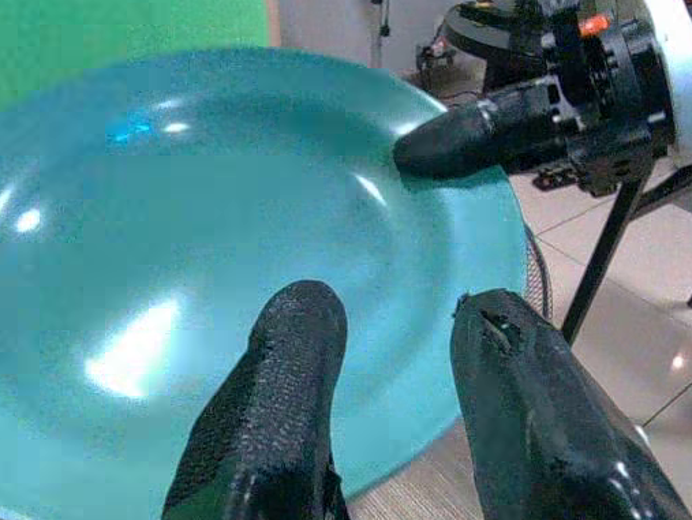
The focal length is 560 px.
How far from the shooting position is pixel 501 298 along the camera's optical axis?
0.089m

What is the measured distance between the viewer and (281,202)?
0.244 m

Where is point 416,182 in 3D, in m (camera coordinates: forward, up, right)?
(0.238, 0.033, 0.031)

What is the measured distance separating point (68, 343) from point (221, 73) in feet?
0.468

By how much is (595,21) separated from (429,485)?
183 millimetres

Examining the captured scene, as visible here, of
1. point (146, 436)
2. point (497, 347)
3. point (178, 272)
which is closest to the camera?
point (497, 347)

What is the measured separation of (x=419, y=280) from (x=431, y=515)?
8.8cm

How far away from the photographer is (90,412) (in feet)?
0.583

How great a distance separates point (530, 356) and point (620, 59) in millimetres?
154

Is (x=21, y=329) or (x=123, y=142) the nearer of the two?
(x=21, y=329)

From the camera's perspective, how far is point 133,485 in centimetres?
15.1

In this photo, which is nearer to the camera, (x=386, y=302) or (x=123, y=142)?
(x=386, y=302)

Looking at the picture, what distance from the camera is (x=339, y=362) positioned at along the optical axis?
0.088 metres

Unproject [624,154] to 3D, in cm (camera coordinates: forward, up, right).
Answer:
(19.4, 3.7, 9.8)

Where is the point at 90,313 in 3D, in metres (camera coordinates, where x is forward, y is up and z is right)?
(0.205, -0.020, -0.094)

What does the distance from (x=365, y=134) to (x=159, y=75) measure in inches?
4.17

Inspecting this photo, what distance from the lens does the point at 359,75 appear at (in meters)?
0.252

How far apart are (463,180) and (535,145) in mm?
32

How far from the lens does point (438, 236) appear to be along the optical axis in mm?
220

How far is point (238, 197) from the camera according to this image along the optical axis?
24.4 centimetres

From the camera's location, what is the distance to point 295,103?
0.257 m

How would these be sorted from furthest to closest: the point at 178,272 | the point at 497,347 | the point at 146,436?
the point at 178,272 → the point at 146,436 → the point at 497,347

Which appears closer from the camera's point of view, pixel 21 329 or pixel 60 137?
pixel 21 329
